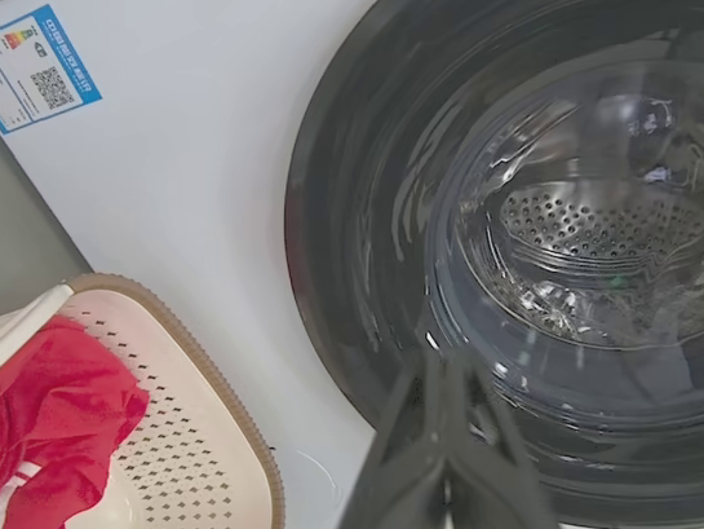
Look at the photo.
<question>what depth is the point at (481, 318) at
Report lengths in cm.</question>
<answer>That's 51.5 centimeters.</answer>
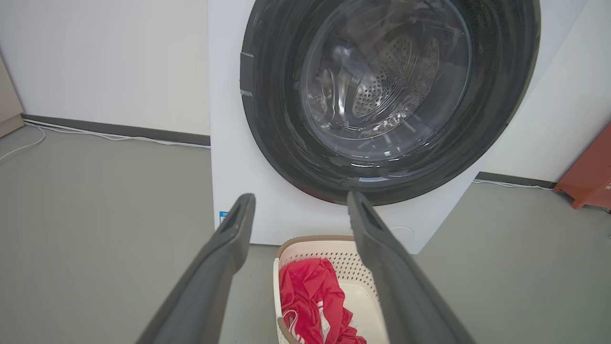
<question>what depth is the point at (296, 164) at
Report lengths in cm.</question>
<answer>That's 46.1 centimeters.</answer>
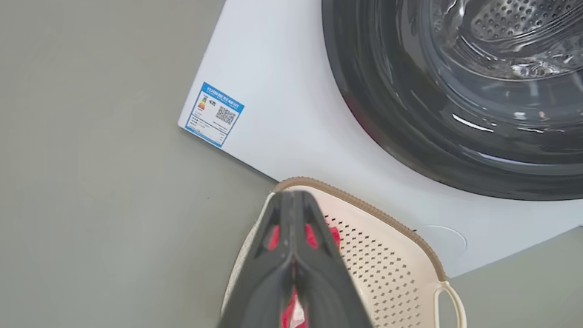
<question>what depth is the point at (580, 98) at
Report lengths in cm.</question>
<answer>That's 41.1 centimeters.</answer>
